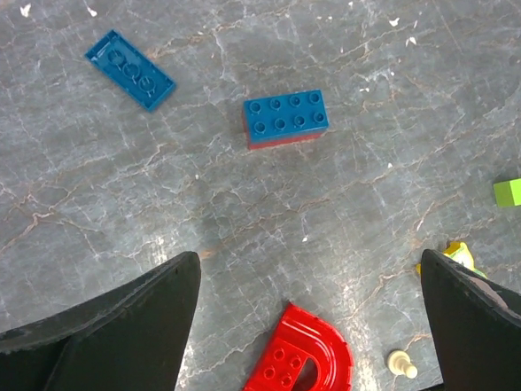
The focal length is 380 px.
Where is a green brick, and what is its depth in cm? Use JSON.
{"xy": [515, 191], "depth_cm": 36.2}
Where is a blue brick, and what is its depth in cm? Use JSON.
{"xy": [115, 58], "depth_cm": 30.3}
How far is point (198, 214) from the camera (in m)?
0.320
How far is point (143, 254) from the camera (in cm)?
30.9
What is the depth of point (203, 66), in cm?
32.8
